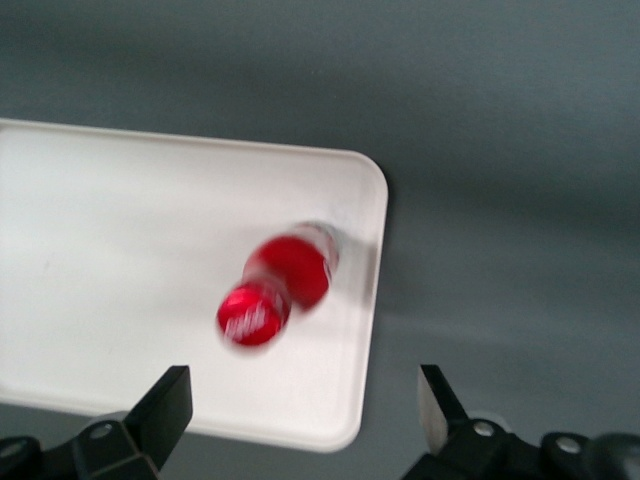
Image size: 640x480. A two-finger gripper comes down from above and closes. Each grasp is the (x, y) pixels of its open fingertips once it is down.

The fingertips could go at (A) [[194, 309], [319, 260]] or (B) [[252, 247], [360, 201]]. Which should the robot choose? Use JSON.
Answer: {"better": "A", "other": "slips"}

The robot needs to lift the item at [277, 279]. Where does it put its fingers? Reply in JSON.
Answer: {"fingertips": [[260, 234], [299, 360]]}

